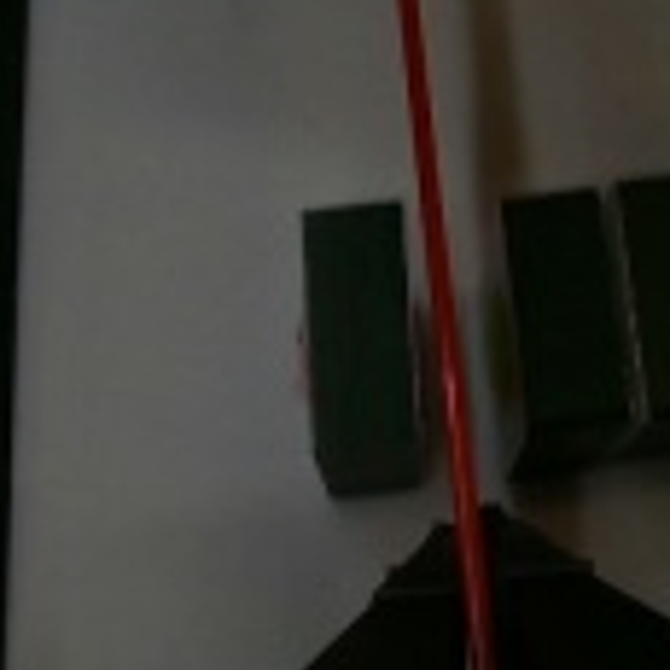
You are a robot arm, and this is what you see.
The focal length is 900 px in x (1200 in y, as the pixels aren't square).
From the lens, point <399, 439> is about 15.0cm away.
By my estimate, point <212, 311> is 19.5cm from the camera.
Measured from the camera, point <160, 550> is 18.4cm away.
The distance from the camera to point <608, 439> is 15.2cm.
